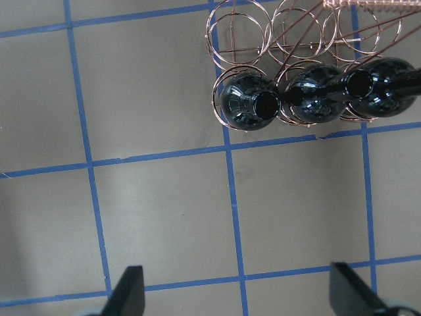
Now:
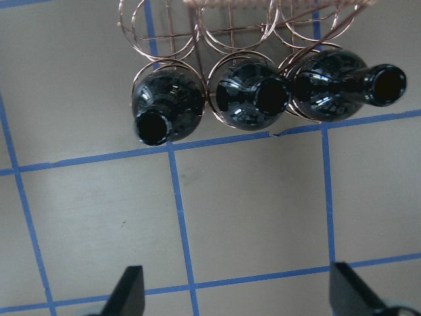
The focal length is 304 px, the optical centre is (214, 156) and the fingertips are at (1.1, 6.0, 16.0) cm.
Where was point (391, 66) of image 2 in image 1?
out of view
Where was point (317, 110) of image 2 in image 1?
[373, 107]
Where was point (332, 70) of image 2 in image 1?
[388, 73]
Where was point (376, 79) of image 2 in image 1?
out of view
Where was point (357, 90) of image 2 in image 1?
[415, 84]
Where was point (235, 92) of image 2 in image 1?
[309, 90]
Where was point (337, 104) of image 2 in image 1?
[391, 101]
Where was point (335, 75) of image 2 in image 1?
[392, 76]
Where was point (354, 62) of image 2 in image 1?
[405, 67]
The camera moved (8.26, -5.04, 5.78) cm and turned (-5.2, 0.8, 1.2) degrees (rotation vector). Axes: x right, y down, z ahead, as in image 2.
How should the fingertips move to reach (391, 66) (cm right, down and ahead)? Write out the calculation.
Same point in image 1: out of view, so can't triangulate
Depth by eye ≈ 20.3 cm
Right of the camera = (x − centre x) × depth ÷ focal length = (391 − 214) × 20.3 ÷ 304 = 11.8 cm
Down from the camera = (y − centre y) × depth ÷ focal length = (66 − 156) × 20.3 ÷ 304 = -6.0 cm
From the fingertips = (right, down, depth) − fingertips = (11.8, -6.0, 20.3) − (1.1, 6.0, 16.0) = (10.7, -12.0, 4.3) cm
Between the fingers? no
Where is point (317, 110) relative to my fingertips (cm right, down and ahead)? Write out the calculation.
Same point in image 1: (373, 107)
Lens distortion: small
Corrected for the turn = (373, 107) rotated by (5.2, -0.8, -1.2) degrees = (369, 75)
Parallax in x = 369 − 317 = 52 px
Pixels from centre = 369 − 214 = 155 px
Depth = (focal length × move right − pixels from centre × move ahead) ÷ parallax = (304 × 8.26 − 155 × 5.78) ÷ 52 = (2511.04 − 895.9) ÷ 52 = 1615.14 ÷ 52 = 31.1 cm
Right of the camera = (x − centre x) × depth ÷ focal length = (317 − 214) × 31.1 ÷ 304 = 10.5 cm
Down from the camera = (y − centre y) × depth ÷ focal length = (110 − 156) × 31.1 ÷ 304 = -4.7 cm
From the fingertips = (right, down, depth) − fingertips = (10.5, -4.7, 31.1) − (1.1, 6.0, 16.0) = (9.4, -10.7, 15.1) cm
Between the fingers? no
